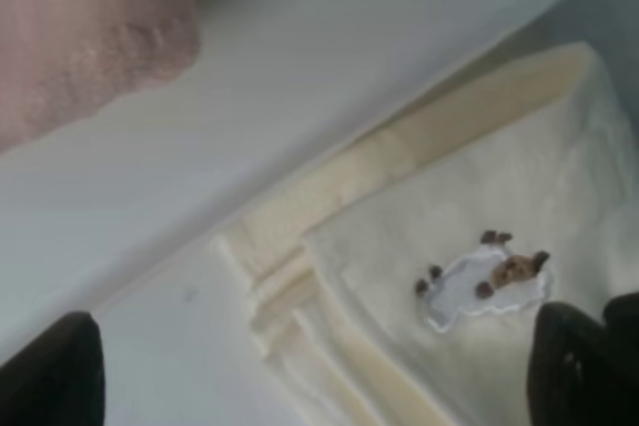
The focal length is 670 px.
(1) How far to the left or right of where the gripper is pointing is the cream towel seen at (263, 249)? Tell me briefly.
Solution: Looks like 1.1 centimeters left.
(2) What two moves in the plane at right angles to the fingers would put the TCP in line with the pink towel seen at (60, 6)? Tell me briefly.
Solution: Approximately 4.4 centimeters left and 5.6 centimeters up.
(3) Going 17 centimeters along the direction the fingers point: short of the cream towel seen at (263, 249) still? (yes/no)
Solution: No
